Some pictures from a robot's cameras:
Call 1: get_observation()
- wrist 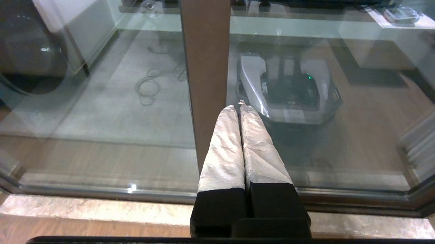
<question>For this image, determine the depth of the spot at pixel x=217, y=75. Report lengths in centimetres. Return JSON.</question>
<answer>{"value_cm": 20.3}</answer>
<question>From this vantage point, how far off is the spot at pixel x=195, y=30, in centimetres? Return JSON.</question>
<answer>{"value_cm": 16.3}</answer>
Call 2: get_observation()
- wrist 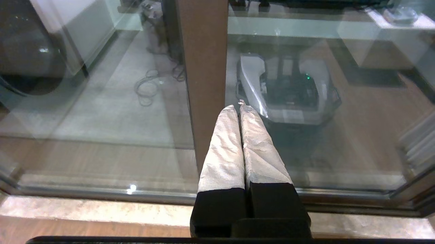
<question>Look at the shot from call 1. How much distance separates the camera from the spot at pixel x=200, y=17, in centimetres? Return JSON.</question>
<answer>{"value_cm": 15.5}</answer>
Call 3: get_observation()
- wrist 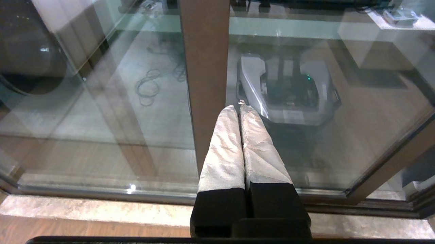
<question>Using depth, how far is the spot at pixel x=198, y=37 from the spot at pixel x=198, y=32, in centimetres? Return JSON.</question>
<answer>{"value_cm": 0.4}</answer>
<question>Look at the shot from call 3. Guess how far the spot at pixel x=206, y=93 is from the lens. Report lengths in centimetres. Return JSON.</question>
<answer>{"value_cm": 21.4}</answer>
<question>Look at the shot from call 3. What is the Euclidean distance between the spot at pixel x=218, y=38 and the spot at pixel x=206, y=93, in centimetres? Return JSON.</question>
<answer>{"value_cm": 6.0}</answer>
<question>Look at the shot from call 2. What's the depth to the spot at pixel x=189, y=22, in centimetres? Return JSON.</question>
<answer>{"value_cm": 15.9}</answer>
